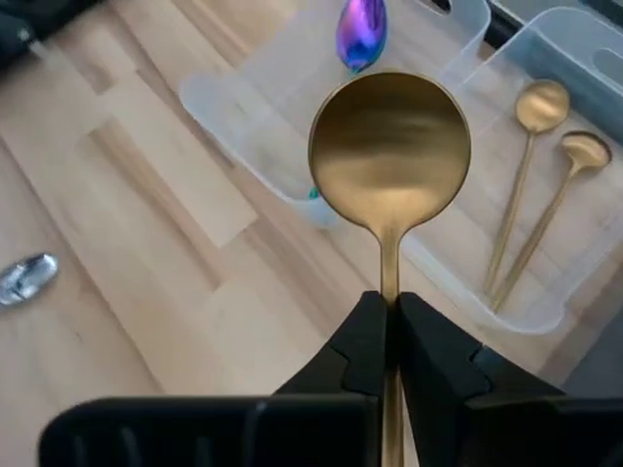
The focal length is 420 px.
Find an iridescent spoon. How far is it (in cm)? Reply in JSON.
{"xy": [354, 49], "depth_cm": 34.1}
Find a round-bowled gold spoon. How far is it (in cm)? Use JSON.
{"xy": [543, 104], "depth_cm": 32.5}
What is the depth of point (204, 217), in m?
0.34
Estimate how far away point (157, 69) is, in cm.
39.9
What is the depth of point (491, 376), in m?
0.06
